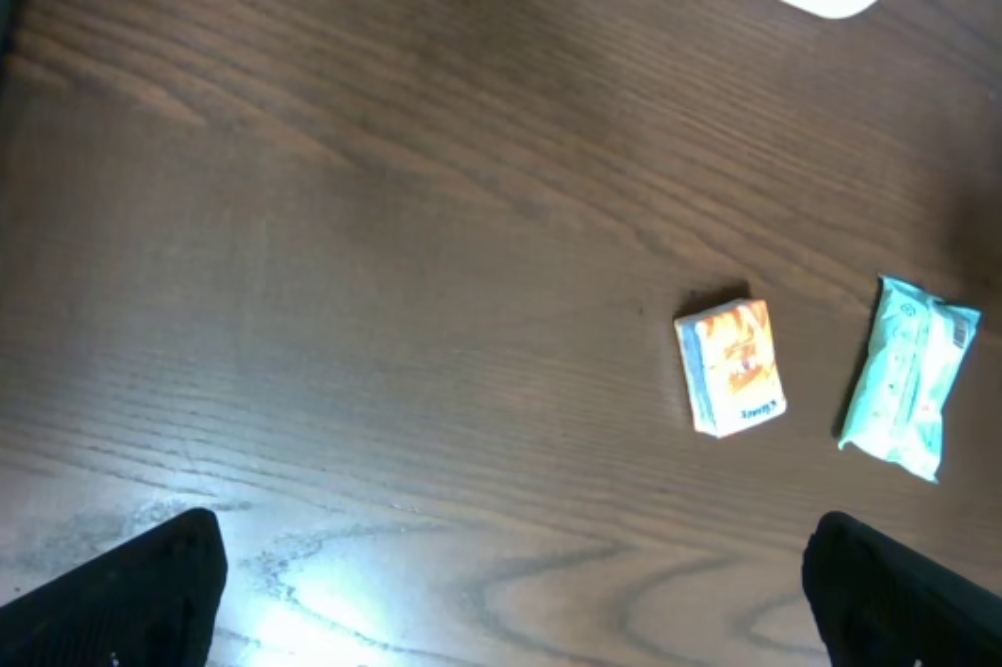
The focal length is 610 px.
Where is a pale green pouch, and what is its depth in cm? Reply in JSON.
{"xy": [923, 334], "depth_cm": 43.7}
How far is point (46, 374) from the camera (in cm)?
28.4
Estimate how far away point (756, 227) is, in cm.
40.1
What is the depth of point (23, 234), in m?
0.279
